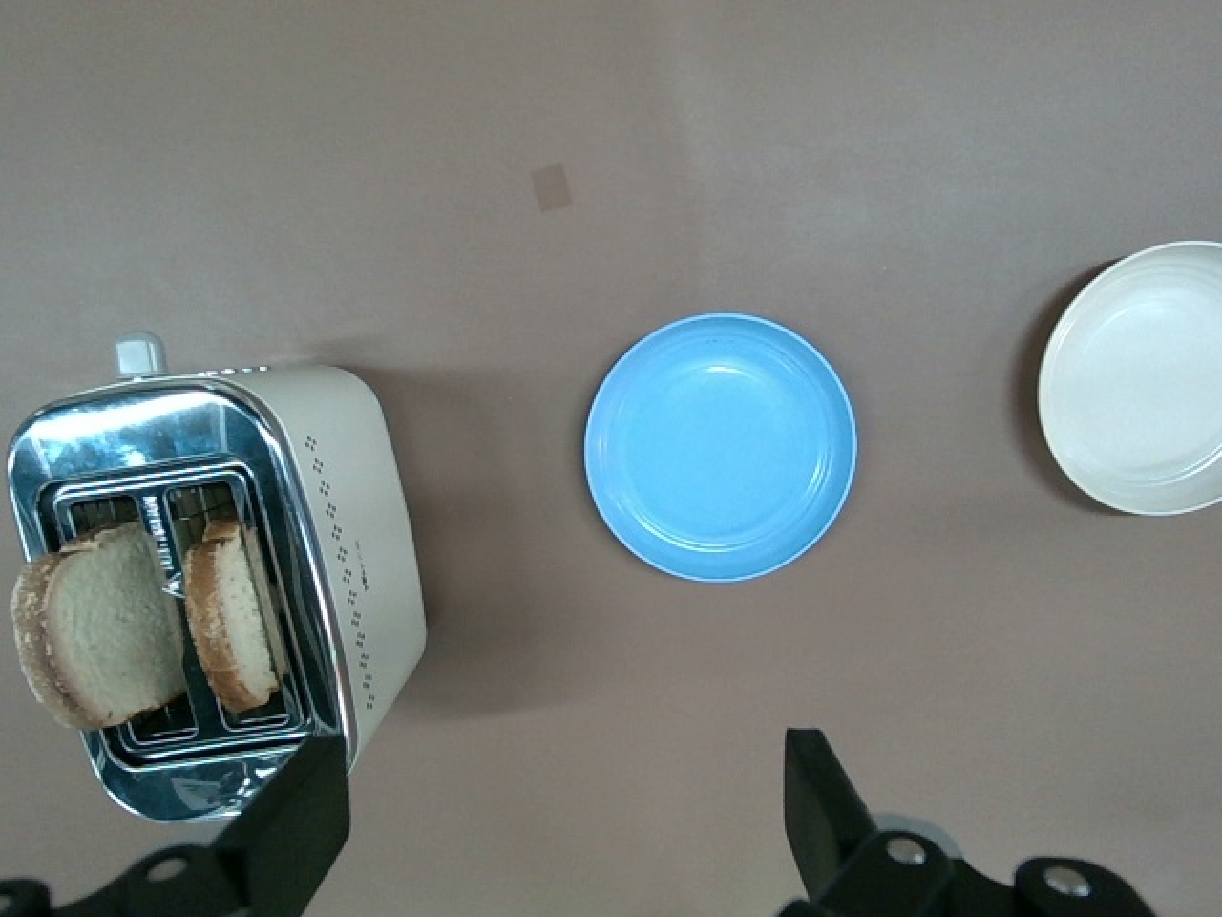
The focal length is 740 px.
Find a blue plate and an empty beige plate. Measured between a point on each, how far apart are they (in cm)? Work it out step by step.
Blue plate: pixel (720, 447), depth: about 55.6 cm
Empty beige plate: pixel (1142, 383), depth: about 54.1 cm
Difference across the image: about 31.4 cm
Depth difference = 55.6 - 54.1 = 1.5 cm
Distance = sqrt(difference across the image^2 + depth difference^2) = sqrt(31.4^2 + 1.5^2) = 31.4 cm
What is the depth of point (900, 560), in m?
0.579
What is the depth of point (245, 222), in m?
0.535
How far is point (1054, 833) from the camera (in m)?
0.620
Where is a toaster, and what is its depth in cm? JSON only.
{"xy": [354, 516], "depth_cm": 45.2}
